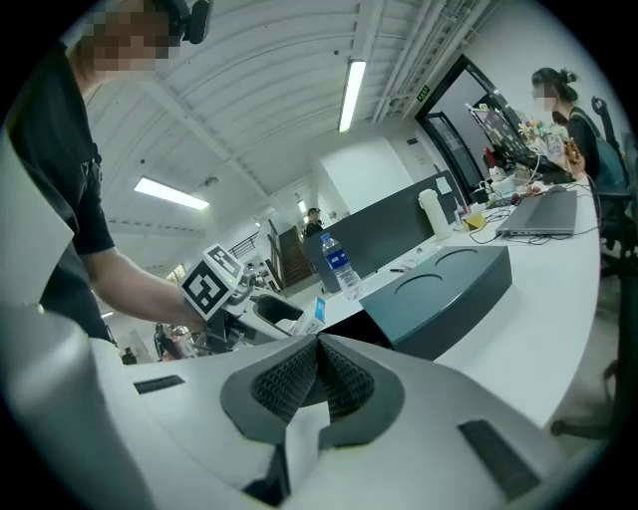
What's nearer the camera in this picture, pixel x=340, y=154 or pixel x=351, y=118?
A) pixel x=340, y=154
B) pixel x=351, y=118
B
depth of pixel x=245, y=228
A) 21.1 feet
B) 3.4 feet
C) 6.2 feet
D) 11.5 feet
D
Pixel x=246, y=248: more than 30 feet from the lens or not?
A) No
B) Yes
A
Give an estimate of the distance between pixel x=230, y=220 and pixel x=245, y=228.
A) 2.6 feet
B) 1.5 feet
B
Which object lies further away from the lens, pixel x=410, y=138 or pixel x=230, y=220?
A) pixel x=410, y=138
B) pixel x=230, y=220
B
